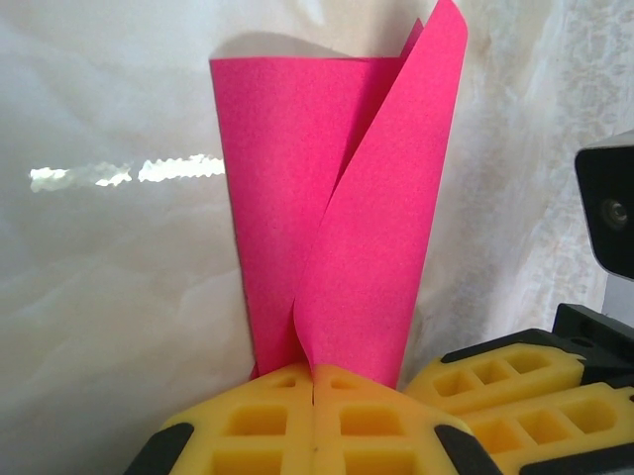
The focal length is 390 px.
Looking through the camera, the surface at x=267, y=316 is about 8 centimetres away.
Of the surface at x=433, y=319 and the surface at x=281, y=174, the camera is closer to the surface at x=281, y=174.
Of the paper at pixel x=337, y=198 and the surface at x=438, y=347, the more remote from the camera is the surface at x=438, y=347.
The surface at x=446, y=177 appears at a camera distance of 13 centimetres.
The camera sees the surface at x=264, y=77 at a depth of 7 centimetres.
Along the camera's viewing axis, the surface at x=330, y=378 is 8 centimetres out.
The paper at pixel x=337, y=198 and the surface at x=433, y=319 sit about 7 centimetres from each other.
